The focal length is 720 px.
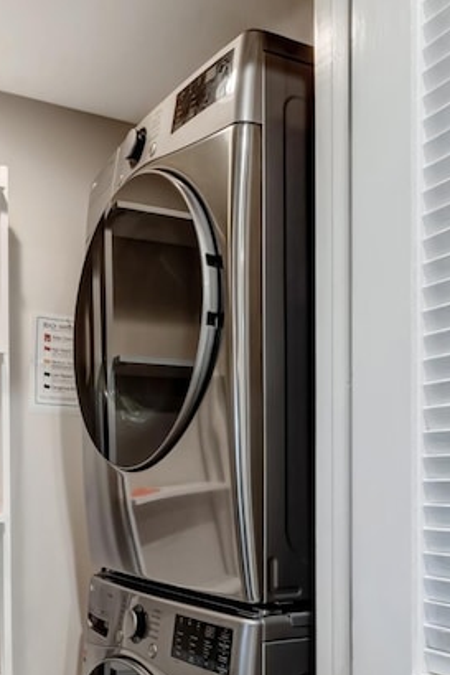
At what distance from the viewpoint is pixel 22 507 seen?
6.37 ft

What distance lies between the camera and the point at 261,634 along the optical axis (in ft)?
3.77

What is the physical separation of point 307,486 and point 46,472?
1.00 meters

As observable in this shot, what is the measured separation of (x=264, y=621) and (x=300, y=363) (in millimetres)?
440

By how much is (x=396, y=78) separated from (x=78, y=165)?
1.36 metres

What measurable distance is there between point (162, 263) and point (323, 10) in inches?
18.5

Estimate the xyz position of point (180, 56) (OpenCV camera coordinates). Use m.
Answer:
(-0.13, -0.68, 2.03)

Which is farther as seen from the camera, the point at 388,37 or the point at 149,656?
the point at 149,656

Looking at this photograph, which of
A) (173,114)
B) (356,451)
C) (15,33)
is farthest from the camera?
(15,33)

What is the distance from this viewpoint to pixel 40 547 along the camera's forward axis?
1946 millimetres

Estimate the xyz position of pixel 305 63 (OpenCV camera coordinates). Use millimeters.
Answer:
(124, -447, 1409)

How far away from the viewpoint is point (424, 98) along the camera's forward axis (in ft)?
3.39

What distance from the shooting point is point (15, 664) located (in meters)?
1.83

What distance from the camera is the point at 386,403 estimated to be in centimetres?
100

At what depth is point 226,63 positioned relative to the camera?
139cm

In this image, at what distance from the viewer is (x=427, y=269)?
3.22 feet

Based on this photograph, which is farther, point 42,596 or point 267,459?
point 42,596

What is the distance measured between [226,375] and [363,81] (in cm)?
45

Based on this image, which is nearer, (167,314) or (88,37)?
(167,314)

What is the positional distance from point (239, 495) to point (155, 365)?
0.36 m

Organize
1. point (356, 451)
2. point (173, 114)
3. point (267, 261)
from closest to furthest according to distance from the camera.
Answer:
point (356, 451) → point (267, 261) → point (173, 114)

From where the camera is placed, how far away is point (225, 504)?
1220mm

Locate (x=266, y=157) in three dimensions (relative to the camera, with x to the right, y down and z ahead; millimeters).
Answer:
(58, -281, 1316)
